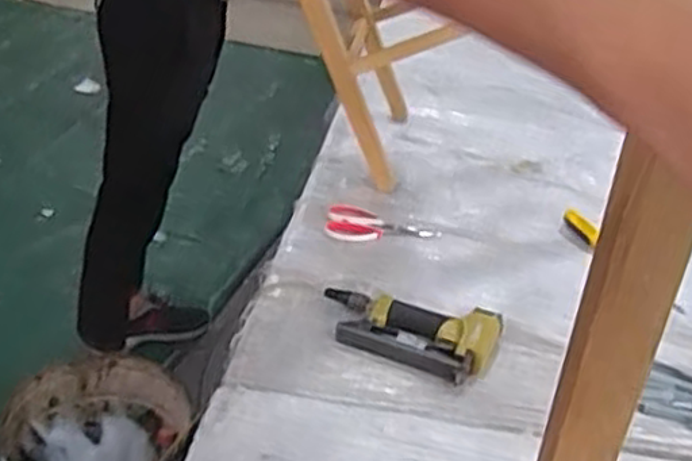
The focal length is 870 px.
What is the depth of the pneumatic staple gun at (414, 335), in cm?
115.7
